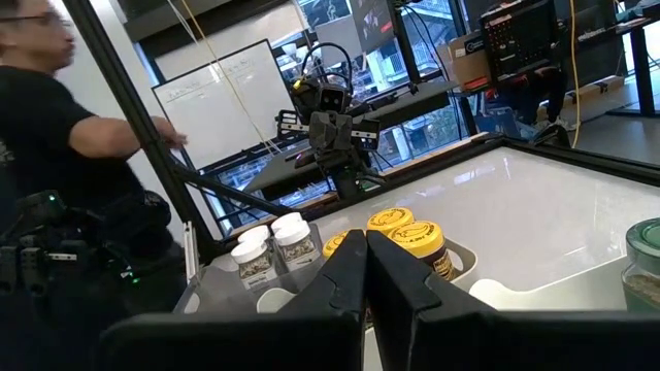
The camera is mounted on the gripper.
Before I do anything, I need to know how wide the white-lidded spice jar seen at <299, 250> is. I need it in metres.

0.04

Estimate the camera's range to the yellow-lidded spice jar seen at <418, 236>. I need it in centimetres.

28

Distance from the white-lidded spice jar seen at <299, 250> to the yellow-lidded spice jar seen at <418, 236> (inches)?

7

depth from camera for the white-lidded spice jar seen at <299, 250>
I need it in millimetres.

424

